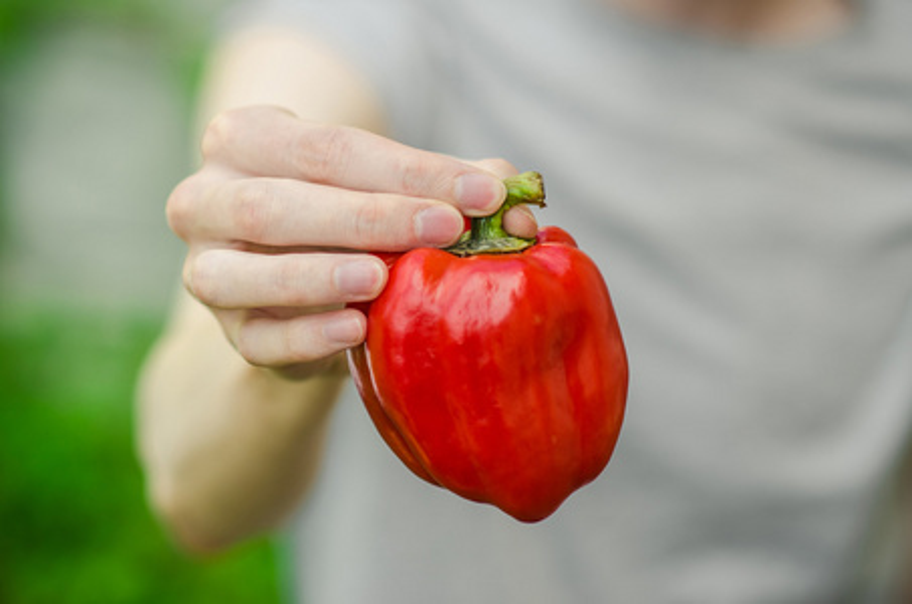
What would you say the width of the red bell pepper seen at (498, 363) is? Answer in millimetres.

84

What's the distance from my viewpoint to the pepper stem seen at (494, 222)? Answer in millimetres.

436

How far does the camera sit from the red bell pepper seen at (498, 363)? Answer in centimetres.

42.1

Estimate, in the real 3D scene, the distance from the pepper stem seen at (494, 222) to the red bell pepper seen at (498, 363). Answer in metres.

0.042

